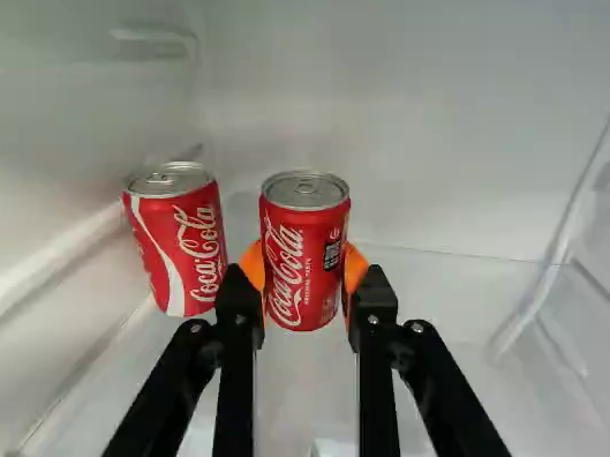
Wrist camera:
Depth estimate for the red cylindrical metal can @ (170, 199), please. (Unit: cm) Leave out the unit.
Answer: 16.0
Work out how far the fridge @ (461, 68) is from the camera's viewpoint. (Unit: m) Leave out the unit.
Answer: 0.222
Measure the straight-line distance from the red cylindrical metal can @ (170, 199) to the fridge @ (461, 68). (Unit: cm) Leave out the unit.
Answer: 24.2
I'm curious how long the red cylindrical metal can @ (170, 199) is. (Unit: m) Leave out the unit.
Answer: 0.109
